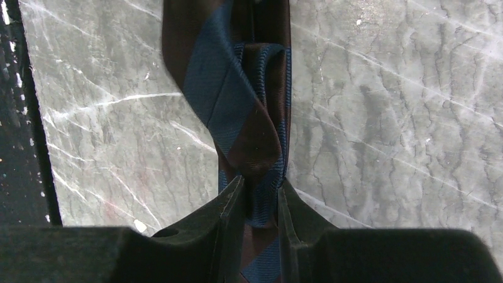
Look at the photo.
required lateral move for the fabric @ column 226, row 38	Left
remaining fingertip advance to the fabric	0.031 meters
